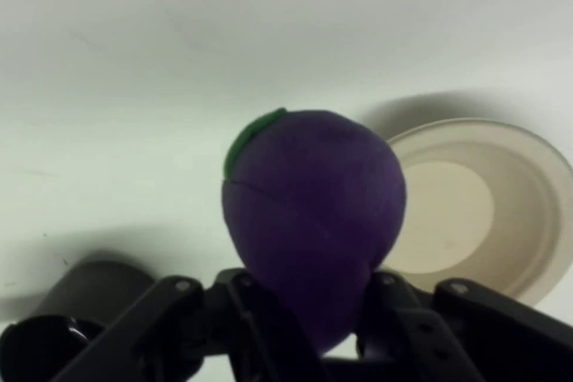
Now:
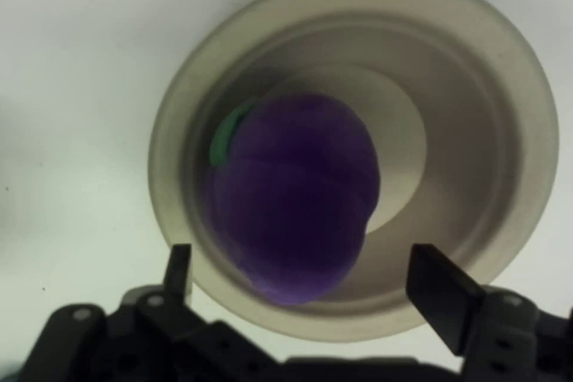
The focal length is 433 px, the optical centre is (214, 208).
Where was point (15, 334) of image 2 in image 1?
[215, 381]
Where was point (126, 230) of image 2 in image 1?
hidden
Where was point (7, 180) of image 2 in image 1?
[203, 276]
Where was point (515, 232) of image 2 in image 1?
[568, 242]
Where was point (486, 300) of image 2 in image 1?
on the gripper
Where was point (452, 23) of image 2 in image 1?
[493, 137]
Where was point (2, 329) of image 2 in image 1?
[206, 379]
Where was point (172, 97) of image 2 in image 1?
hidden
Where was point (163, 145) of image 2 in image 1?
hidden
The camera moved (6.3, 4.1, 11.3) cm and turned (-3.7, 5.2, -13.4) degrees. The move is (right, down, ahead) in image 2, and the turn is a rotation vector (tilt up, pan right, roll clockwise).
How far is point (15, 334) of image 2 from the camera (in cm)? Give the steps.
Same point in image 1: (215, 381)
Lens distortion: small
Without the rotation = (215, 381) rotated by (3.7, -5.2, 13.4) degrees = (140, 342)
Disparity in x = 140 − 15 = 125 px
Pixels from centre = 140 − 214 = -74 px
Depth = (focal length × move right − pixels from centre × move ahead) / disparity = (433 × 6.3 − (-74) × 11.3) / 125 = (2727.9 − (-836.2)) / 125 = 3564.1 / 125 = 28.5 cm
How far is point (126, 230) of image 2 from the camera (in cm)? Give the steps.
Same point in image 1: hidden, so can't triangulate
Depth ≈ 24.2 cm
